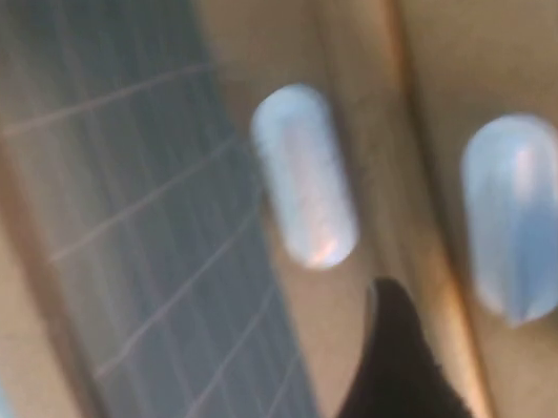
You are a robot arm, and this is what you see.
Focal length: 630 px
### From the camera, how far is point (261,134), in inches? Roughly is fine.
Point (261,134) sits about 5 inches away.

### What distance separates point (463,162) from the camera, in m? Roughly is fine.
Depth: 0.13 meters.

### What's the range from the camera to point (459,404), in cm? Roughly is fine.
It's about 7 centimeters away.

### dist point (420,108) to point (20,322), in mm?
Roughly 129 millimeters.

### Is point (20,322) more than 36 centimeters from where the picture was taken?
no

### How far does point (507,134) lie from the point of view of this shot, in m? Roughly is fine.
Roughly 0.12 meters.

